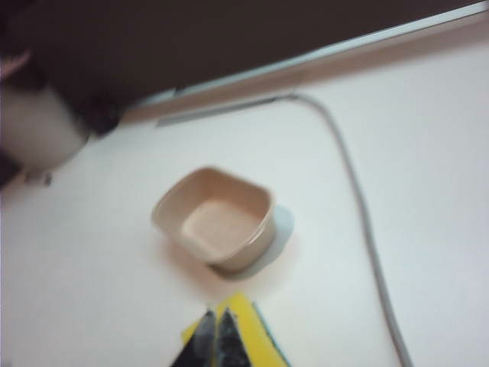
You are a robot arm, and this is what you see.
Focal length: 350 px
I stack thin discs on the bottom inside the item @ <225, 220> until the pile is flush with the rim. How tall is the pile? 1.8 inches.
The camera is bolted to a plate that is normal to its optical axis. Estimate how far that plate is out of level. 55 degrees.
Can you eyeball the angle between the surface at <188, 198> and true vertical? 18 degrees.
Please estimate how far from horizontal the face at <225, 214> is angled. 2 degrees.
